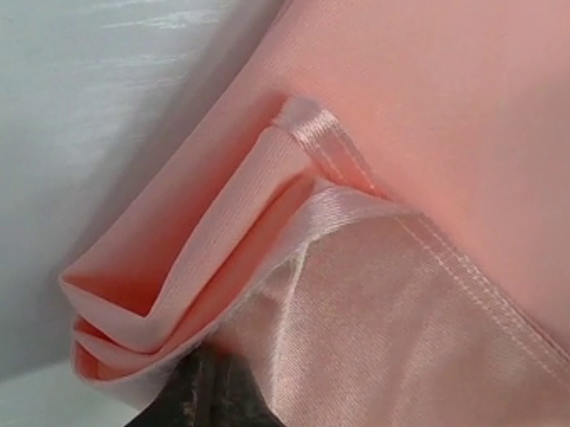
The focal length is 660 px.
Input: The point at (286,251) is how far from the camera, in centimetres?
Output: 14.4 centimetres, roughly.
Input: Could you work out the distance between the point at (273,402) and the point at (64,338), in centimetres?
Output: About 6.0 centimetres, straight-line.
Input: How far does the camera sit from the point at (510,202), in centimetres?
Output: Looks like 19.5 centimetres.
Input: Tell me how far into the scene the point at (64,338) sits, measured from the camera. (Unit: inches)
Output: I'd estimate 5.7 inches.
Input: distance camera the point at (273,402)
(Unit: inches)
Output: Somewhere near 6.8 inches.
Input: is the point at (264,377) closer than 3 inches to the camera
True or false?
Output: False
